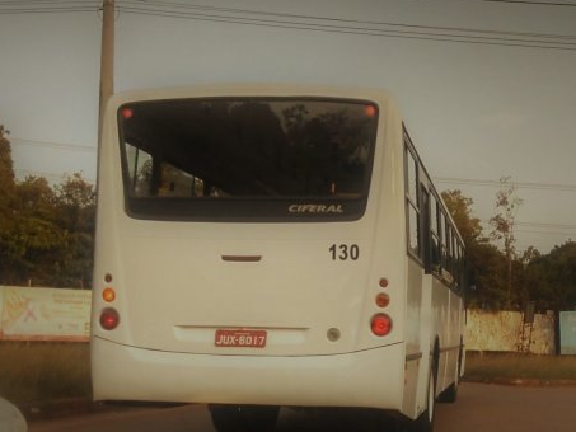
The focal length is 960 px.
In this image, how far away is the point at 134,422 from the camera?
1371 cm

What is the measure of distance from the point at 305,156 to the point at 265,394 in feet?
7.36

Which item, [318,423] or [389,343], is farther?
[318,423]

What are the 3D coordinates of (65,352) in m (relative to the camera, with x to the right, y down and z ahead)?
(-4.49, 2.76, 19.31)

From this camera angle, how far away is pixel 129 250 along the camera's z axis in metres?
8.88

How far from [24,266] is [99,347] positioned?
3697cm

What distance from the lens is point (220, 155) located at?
9256 mm

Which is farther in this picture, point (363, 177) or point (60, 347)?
point (60, 347)

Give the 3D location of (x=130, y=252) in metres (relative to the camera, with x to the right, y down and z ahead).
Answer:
(-1.46, 0.34, 8.87)

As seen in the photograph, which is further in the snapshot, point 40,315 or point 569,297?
point 569,297

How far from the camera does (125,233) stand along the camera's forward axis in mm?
8934

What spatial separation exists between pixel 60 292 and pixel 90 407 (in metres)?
22.5

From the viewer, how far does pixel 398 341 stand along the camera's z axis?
8499 millimetres

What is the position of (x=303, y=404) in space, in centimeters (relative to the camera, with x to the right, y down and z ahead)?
(13, 167, 841)

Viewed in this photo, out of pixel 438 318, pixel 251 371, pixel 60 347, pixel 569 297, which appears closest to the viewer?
pixel 251 371

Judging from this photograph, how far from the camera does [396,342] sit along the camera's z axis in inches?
334

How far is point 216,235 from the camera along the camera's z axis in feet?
28.7

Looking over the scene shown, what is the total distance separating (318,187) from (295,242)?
0.58 m

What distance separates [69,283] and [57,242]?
7.16ft

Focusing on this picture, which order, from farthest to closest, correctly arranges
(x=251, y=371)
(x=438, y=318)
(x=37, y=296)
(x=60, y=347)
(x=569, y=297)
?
(x=569, y=297) → (x=37, y=296) → (x=60, y=347) → (x=438, y=318) → (x=251, y=371)

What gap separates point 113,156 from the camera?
9.18 m

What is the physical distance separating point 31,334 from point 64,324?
59.8 inches

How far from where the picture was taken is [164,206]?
8944 millimetres
